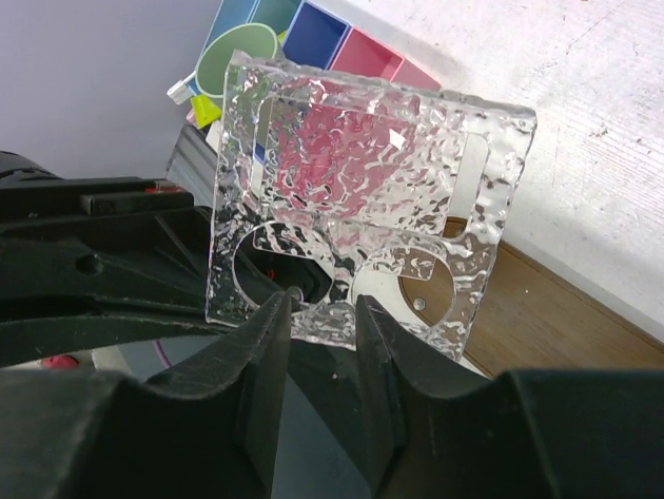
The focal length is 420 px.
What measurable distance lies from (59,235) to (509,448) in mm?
176

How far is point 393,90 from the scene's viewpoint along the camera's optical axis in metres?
0.134

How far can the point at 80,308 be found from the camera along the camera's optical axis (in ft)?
0.533

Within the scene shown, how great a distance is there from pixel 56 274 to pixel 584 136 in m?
0.363

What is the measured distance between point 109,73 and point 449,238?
605 mm

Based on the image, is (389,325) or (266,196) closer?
(389,325)

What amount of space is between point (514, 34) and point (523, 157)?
29.3 cm

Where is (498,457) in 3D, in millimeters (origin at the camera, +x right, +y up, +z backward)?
(14, -18, -36)

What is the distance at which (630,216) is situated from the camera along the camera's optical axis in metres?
0.307

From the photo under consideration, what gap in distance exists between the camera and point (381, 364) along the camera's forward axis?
0.270 ft

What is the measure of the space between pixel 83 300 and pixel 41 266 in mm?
20

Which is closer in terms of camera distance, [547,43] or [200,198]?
[547,43]

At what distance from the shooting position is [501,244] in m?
0.343

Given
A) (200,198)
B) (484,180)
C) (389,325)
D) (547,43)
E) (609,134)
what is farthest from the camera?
(200,198)

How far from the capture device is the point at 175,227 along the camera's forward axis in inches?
7.75

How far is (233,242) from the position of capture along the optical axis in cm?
15.4

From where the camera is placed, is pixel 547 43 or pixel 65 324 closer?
pixel 65 324

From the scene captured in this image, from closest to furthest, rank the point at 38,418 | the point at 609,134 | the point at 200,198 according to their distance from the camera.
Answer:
the point at 38,418 < the point at 609,134 < the point at 200,198

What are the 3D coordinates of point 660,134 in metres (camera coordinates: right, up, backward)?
(0.237, 0.083, -0.297)

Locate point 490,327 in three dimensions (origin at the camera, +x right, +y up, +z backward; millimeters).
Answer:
(133, -65, -347)

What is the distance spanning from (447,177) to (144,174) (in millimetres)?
683

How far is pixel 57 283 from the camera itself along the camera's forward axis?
0.503ft

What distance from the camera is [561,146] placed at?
0.337 meters
